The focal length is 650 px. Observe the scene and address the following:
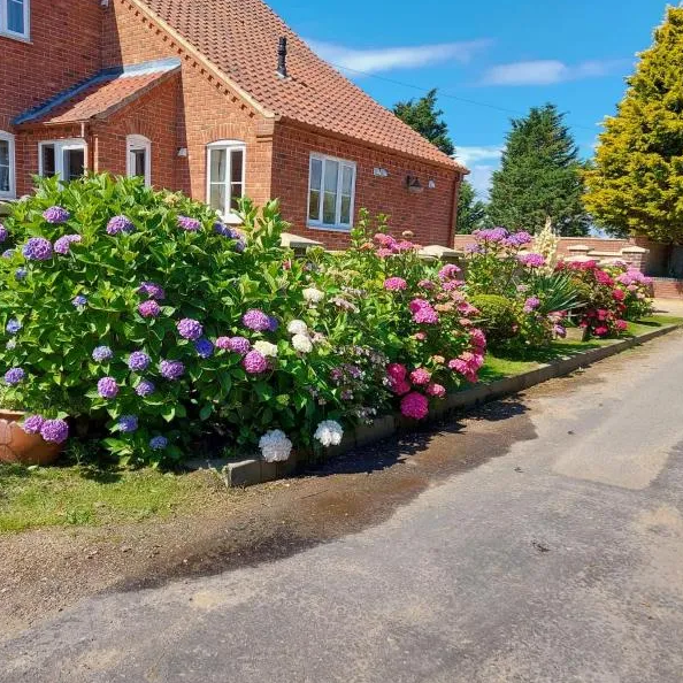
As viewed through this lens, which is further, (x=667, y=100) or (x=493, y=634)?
(x=667, y=100)

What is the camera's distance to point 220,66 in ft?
45.6

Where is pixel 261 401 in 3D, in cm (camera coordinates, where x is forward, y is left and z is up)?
(478, 59, -45)

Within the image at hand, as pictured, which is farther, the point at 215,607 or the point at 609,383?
the point at 609,383

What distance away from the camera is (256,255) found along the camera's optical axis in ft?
17.4

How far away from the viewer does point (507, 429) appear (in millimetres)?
6517

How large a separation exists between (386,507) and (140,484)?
1686 mm

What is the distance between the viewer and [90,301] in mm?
4335

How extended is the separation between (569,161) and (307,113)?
43.8 metres

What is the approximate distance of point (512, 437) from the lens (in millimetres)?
6240

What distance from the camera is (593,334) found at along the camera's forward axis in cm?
1259

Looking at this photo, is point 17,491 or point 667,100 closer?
point 17,491

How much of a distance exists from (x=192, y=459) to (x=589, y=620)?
2880 mm

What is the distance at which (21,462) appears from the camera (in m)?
4.61

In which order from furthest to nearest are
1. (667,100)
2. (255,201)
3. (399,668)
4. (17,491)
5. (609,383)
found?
(667,100) > (255,201) > (609,383) > (17,491) > (399,668)

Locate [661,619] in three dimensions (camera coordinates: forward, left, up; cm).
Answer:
(315, -156, -135)

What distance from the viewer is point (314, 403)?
4989mm

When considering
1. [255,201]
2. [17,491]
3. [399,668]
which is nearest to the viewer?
[399,668]

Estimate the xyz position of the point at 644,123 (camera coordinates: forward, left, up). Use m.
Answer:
(24.14, -11.30, 8.12)

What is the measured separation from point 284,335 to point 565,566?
8.29 feet

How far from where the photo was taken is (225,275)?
16.5 feet

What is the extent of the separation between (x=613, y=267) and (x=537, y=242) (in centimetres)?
356

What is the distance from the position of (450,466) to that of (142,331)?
266 cm
